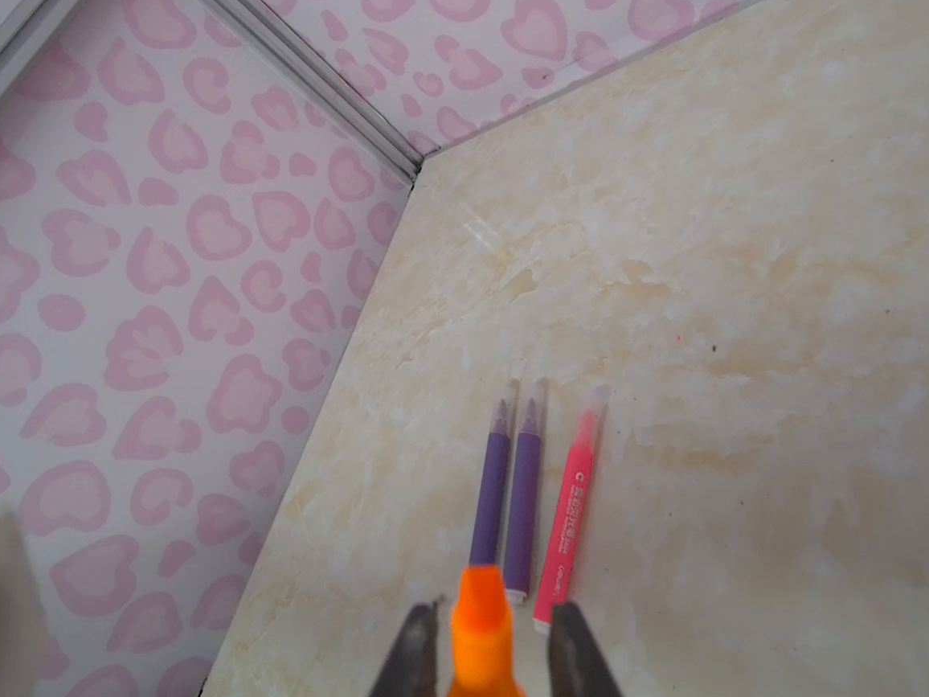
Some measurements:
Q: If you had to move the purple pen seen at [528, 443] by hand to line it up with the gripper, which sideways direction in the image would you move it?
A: Left.
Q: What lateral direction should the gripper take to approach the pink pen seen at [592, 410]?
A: Right.
